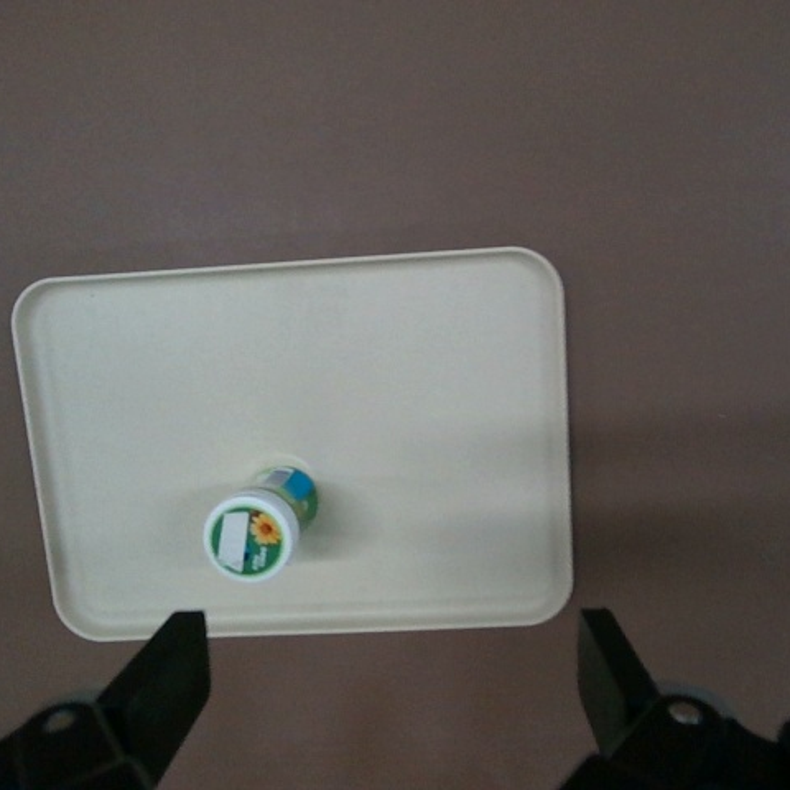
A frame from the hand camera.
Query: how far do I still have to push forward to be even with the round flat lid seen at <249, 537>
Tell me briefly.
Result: About 21.5 cm.
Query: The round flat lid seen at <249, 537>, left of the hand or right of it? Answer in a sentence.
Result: I'd say left.
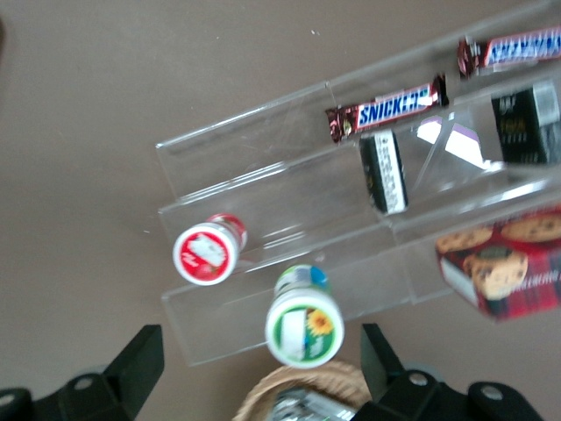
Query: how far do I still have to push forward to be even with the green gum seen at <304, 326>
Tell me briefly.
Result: About 7.9 cm.
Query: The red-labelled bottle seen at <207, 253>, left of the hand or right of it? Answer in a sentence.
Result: I'd say left.
